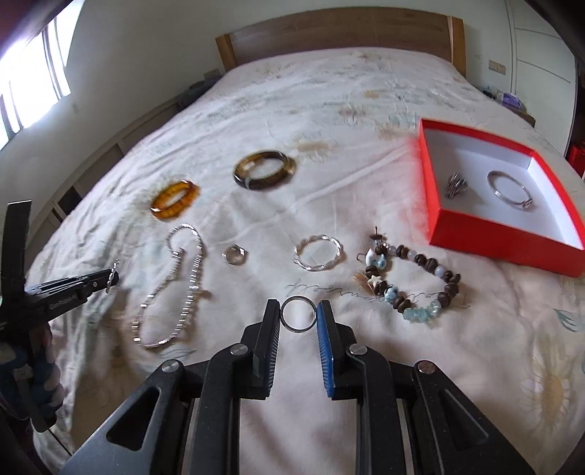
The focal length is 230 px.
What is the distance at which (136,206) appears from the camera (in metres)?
0.293

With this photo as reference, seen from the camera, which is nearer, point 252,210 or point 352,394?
point 352,394

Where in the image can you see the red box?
(493, 238)

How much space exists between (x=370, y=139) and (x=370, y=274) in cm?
21.4

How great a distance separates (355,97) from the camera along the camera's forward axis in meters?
0.441

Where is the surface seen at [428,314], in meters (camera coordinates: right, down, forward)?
(0.082, 0.041, 0.119)

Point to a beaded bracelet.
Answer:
(413, 281)

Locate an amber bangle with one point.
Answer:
[174,200]

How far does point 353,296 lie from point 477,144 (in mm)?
290

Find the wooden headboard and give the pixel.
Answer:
[336, 33]

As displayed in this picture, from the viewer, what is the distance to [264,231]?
210mm

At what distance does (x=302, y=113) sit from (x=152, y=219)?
333mm

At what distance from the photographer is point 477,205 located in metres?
0.172

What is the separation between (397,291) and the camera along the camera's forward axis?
5.44 inches

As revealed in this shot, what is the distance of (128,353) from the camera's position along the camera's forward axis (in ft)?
0.425

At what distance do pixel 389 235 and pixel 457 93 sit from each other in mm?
786

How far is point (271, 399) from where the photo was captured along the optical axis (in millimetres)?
111

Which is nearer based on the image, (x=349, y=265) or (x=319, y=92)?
(x=349, y=265)

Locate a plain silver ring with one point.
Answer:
(298, 320)

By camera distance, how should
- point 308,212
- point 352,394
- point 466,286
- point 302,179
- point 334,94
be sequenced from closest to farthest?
point 352,394, point 466,286, point 308,212, point 302,179, point 334,94

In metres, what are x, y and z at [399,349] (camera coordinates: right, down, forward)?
(0.060, 0.059, 0.114)

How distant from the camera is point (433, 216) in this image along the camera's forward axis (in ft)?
0.491

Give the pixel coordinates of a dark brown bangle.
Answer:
(263,174)
